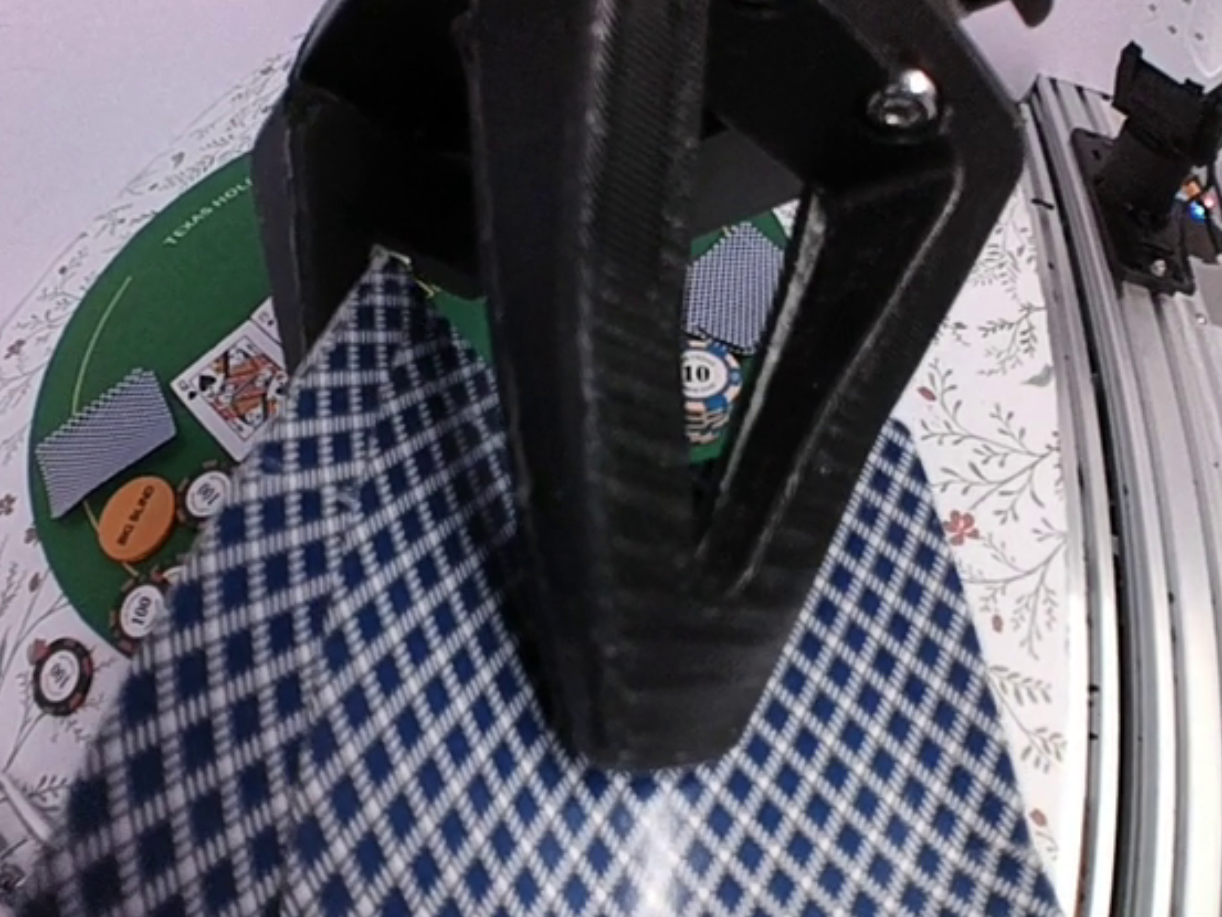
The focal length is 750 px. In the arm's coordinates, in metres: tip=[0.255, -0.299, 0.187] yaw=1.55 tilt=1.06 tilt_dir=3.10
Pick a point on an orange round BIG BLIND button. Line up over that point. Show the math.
Orange round BIG BLIND button: at (135, 522)
Going straight down, the gripper lands at: (671, 837)
Error right in the picture ≈ -0.263 m
Error up in the picture ≈ 0.144 m
Picture right, in the arm's axes = (cos(yaw), sin(yaw)) = (cos(1.55), sin(1.55)) = (0.021, 1.000)
Picture up, in the arm's axes = (-sin(yaw), cos(yaw)) = (-1.000, 0.021)
Move = error right * picture right + error up * picture up = -0.263 * (0.021, 1.000) + 0.144 * (-1.000, 0.021) = (-0.150, -0.260) m
Goal = tip + move = (0.255, -0.299) + (-0.150, -0.260) = (0.105, -0.559) m
Distance to move = sqrt((-0.150)^2 + (-0.260)^2) = 0.300 m
Lined up before the move (within 0.02 m)? 0.300 >= 0.02, so no
